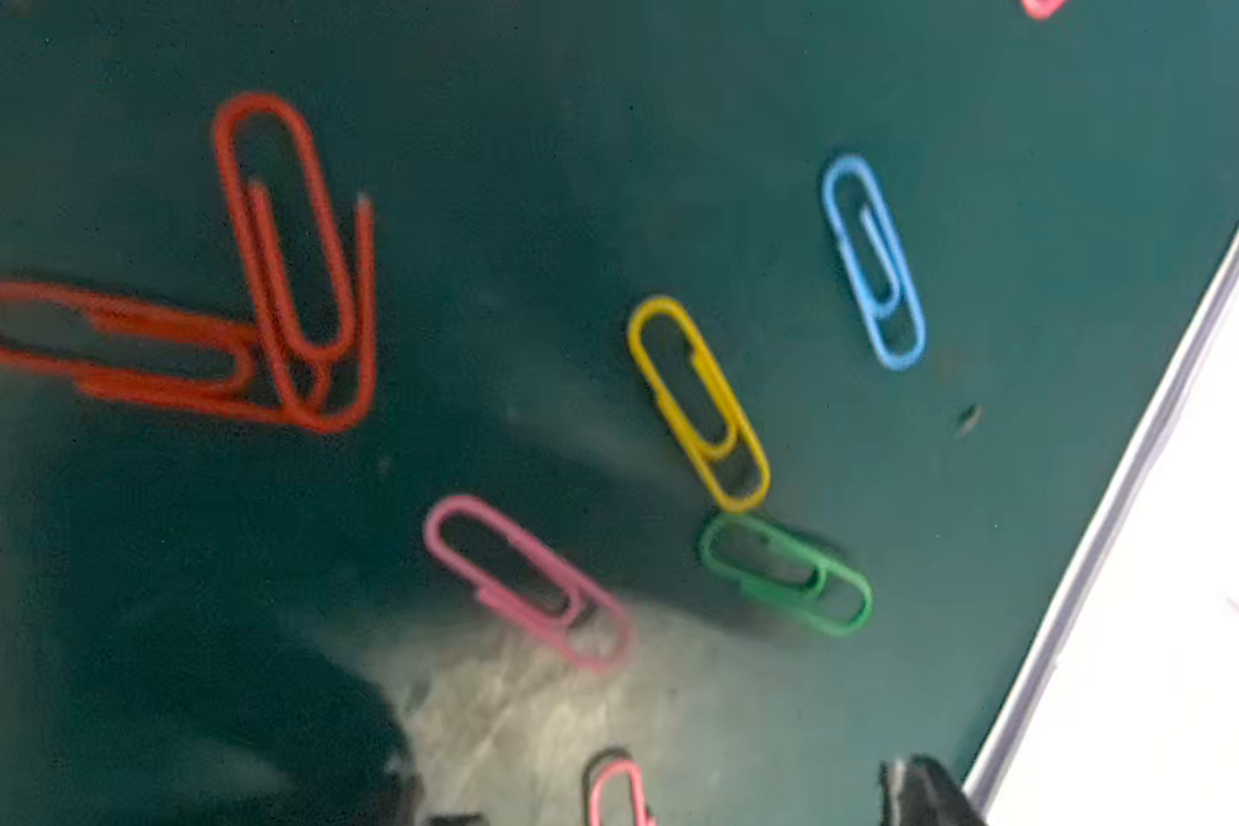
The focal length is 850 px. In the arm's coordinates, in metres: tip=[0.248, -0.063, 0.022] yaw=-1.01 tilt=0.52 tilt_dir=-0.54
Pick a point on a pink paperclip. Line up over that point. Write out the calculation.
Pink paperclip: at (550, 625)
Going straight down, the gripper lands at: (620, 710)
Gap right in the picture ≈ -0.008 m
Gap up in the picture ≈ 0.013 m
Picture right, in the arm's axes = (cos(yaw), sin(yaw)) = (cos(-1.01), sin(-1.01)) = (0.532, -0.847)
Picture up, in the arm's axes = (-sin(yaw), cos(yaw)) = (0.847, 0.532)
Move = gap right × picture right + gap up × picture up = -0.008 × (0.532, -0.847) + 0.013 × (0.847, 0.532) = (0.007, 0.014) m
Target = tip + move = (0.248, -0.063) + (0.007, 0.014) = (0.255, -0.049) m
Length of the move = √(0.007² + 0.014²) = 0.016 m
Lined up already (within 0.02 m)? 0.016 < 0.02, so yes
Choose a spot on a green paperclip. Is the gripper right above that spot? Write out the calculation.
Green paperclip: at (788, 594)
Going straight down, the gripper lands at: (620, 710)
Gap right in the picture ≈ 0.025 m
Gap up in the picture ≈ 0.009 m
Picture right, in the arm's axes = (cos(yaw), sin(yaw)) = (cos(-1.01), sin(-1.01)) = (0.532, -0.847)
Picture up, in the arm's axes = (-sin(yaw), cos(yaw)) = (0.847, 0.532)
Move = gap right × picture right + gap up × picture up = 0.025 × (0.532, -0.847) + 0.009 × (0.847, 0.532) = (0.021, -0.016) m
Target = tip + move = (0.248, -0.063) + (0.021, -0.016) = (0.269, -0.079) m
Length of the move = √(0.021² + (-0.016)²) = 0.026 m
Lined up (within 0.02 m)? 0.026 ≥ 0.02, so no
